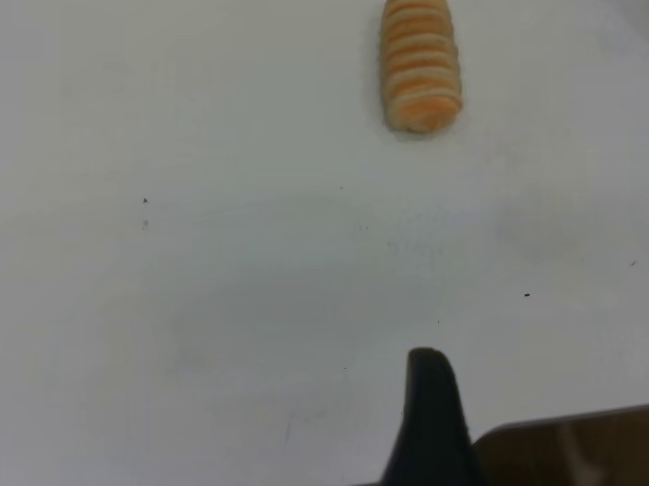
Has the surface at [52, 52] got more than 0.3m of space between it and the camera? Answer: Yes.
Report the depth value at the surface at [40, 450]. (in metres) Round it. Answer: 0.40
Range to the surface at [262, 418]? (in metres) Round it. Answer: 0.41
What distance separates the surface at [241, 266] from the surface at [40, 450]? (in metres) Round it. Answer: 0.18
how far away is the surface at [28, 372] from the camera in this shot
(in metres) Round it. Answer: 0.43
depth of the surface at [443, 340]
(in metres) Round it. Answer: 0.44
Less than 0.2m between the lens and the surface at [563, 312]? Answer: No.
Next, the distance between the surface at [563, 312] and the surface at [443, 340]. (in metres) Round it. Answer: 0.09
